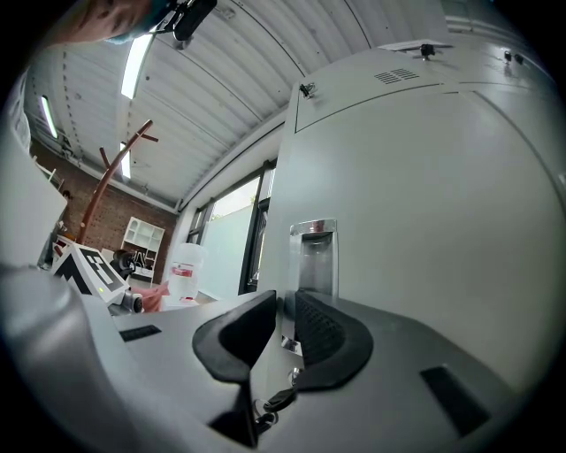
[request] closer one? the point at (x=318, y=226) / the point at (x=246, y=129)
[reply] The point at (x=318, y=226), it seems.
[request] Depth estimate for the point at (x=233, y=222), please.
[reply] 6.0 ft from the camera.
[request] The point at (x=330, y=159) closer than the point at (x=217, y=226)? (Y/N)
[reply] Y
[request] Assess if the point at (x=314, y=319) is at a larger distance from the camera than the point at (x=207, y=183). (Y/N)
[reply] N
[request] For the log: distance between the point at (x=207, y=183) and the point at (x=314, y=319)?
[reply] Around 9.7 ft.
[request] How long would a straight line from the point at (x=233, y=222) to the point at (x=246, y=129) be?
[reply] Roughly 4.3 ft in a straight line.
